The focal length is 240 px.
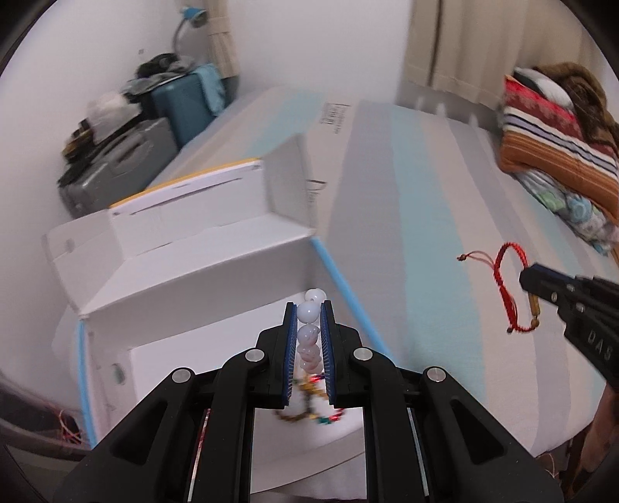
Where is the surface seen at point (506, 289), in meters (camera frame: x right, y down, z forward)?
(0.403, 0.072, 0.354)

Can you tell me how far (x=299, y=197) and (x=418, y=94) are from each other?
1.067m

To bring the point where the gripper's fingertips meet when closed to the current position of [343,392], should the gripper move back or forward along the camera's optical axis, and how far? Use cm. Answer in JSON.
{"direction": "back", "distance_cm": 6.8}

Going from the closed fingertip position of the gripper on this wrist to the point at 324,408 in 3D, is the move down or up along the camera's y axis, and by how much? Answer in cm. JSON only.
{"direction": "down", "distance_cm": 16.0}

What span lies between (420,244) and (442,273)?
7.5 centimetres

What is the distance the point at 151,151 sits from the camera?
635mm

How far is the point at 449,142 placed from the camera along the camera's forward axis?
0.750m

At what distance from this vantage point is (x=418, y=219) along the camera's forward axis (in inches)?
18.90

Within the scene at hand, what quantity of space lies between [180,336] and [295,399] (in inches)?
7.64

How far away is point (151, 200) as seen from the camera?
0.384 metres

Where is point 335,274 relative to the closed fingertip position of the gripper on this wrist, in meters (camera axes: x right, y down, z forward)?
(0.030, -0.014, 0.119)

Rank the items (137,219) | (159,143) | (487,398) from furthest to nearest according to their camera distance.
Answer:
1. (159,143)
2. (137,219)
3. (487,398)

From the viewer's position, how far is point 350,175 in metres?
0.587

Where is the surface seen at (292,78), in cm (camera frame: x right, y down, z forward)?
(-7.5, -86.2, 93.3)

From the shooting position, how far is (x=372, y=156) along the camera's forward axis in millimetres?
654

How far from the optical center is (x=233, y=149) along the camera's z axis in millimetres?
676

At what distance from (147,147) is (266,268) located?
0.698m

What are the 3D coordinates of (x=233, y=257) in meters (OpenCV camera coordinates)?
(-0.082, 0.004, 0.258)

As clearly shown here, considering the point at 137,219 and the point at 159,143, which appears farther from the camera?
the point at 159,143

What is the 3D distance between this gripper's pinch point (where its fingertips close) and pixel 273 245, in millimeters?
152

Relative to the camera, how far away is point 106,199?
0.494 m

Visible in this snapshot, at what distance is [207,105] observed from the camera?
32.92 inches

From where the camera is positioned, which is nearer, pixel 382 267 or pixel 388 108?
pixel 382 267

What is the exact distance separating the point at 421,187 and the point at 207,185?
0.519 meters

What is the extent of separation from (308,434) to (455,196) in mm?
643

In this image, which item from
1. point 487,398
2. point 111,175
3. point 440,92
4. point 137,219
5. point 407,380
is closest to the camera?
point 407,380

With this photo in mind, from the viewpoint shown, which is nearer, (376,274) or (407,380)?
(407,380)
